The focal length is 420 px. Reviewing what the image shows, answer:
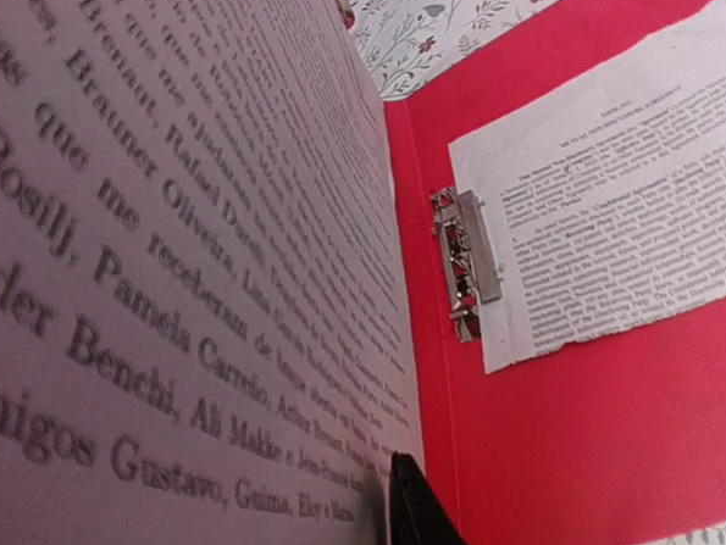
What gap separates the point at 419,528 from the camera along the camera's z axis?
0.063 m

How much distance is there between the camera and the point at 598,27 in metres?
0.199

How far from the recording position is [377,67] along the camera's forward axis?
0.359m

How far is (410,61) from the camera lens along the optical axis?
32.5 centimetres

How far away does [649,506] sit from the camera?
0.117 m

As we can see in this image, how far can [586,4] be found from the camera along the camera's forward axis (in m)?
0.210

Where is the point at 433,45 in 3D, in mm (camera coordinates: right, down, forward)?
(61, -190, 311)

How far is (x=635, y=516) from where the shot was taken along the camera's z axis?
0.393 ft

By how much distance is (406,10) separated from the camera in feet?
1.182

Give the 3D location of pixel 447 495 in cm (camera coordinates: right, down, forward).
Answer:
(4.0, 10.5, 17.5)

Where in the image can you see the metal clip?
(466, 266)
